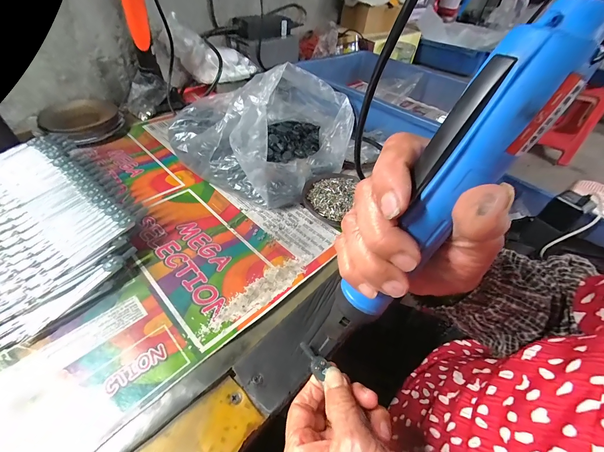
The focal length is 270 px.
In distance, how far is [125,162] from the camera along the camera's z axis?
1.418ft

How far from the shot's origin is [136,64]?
54.1 centimetres

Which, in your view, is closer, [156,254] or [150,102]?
[156,254]

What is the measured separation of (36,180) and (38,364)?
0.239m

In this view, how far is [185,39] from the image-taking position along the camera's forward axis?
0.539 m

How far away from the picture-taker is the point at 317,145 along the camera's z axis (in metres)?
0.488

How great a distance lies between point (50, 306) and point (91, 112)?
1.329ft

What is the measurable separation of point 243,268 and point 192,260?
0.195 ft

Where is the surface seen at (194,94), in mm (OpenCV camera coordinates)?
(-250, -307, 635)

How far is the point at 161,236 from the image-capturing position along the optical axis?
1.085 ft

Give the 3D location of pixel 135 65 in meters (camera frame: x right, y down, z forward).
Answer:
(-0.330, -0.319, 0.541)

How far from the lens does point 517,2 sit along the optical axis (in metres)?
1.255

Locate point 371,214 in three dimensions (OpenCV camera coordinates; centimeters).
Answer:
(3.5, -0.6, 13.7)

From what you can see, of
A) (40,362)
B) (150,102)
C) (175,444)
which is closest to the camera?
(175,444)

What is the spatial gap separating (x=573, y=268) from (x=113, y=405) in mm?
422

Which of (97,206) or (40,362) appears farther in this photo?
(97,206)

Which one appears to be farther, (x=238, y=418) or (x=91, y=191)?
(x=91, y=191)

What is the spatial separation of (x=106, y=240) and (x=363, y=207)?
275 millimetres

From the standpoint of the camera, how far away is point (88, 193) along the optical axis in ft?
1.059

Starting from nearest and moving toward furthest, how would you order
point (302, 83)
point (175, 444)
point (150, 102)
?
point (175, 444) < point (302, 83) < point (150, 102)

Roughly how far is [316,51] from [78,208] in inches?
28.20

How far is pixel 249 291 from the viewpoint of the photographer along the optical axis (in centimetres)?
28.5

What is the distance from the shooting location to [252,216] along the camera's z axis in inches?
14.43
